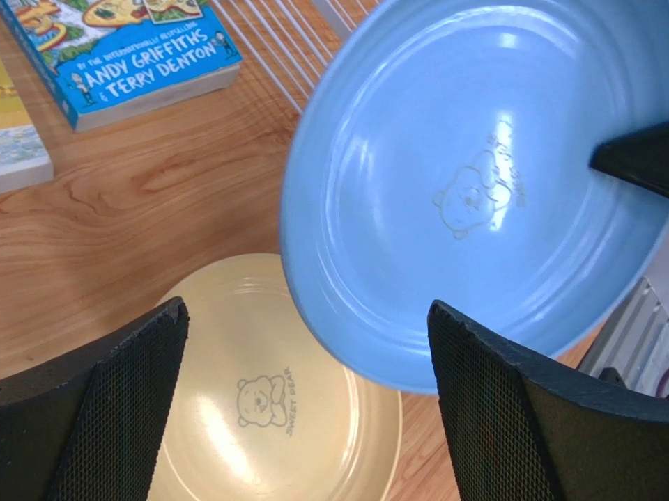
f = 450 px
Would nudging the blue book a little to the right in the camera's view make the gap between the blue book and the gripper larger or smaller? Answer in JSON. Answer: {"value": "smaller"}
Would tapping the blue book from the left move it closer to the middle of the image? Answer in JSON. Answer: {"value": "yes"}
